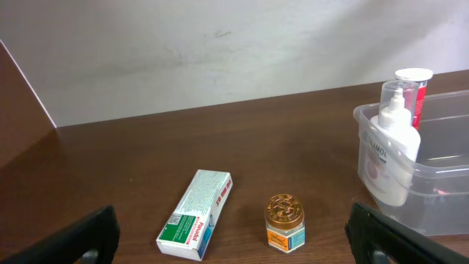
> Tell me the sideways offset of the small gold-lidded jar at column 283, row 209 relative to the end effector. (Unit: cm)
Right 4.9 cm
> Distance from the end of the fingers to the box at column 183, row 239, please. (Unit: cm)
~18.3 cm
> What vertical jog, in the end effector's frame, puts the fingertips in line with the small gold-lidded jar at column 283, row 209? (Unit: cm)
Down 10.3 cm
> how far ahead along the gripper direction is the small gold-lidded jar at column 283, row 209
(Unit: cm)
~11.1 cm
